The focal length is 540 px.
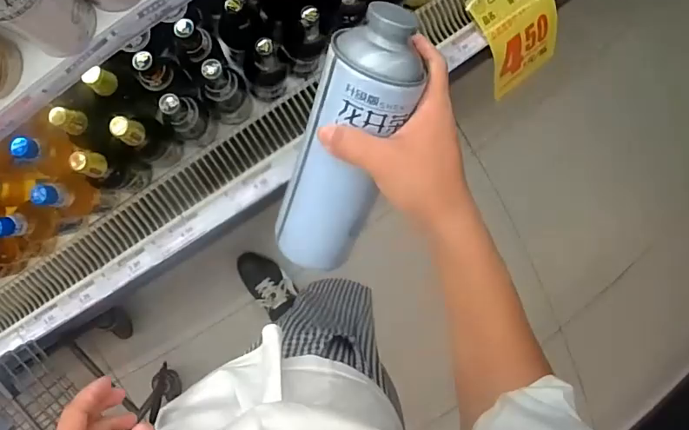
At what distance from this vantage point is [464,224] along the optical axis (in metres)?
0.40

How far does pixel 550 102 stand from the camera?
146.3cm

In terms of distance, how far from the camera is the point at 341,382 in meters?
0.50

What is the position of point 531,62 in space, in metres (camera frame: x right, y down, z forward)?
(0.442, -0.326, 1.116)

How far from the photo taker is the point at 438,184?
1.297 feet

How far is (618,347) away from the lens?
5.024 feet

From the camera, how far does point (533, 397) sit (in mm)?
365

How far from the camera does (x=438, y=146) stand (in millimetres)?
396

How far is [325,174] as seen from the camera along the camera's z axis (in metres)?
0.45

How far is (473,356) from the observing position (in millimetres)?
408
